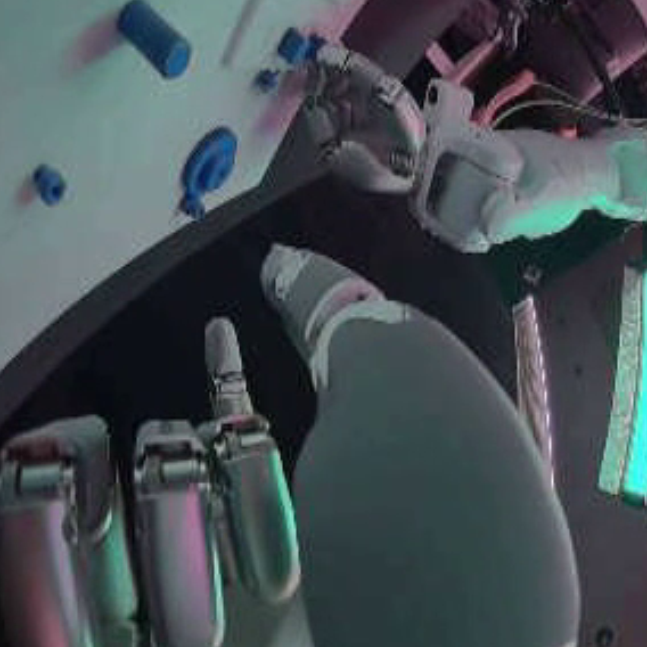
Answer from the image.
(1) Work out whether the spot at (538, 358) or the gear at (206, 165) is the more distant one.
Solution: the spot at (538, 358)
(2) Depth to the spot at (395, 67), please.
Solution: 20.6 in
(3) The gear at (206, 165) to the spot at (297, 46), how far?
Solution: 4.5 in
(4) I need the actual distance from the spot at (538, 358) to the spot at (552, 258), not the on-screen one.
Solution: 33.2 in
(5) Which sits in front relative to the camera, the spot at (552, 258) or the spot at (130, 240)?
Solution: the spot at (130, 240)
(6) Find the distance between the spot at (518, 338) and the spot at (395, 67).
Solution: 89.4 in
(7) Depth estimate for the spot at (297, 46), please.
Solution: 8.7 in
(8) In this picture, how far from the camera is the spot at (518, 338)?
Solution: 87.4 in
